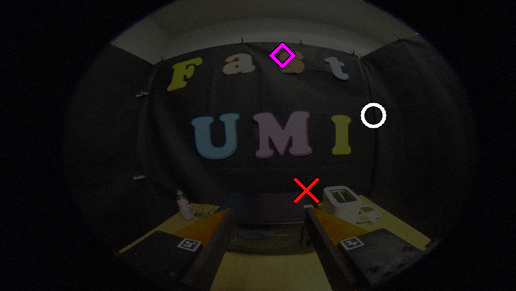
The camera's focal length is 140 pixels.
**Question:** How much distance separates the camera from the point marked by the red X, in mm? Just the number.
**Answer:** 816

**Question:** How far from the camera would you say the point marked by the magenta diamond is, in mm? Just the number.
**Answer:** 847

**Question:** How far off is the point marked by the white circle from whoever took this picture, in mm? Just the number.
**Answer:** 834

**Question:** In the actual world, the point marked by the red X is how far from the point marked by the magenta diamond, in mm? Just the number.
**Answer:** 1091

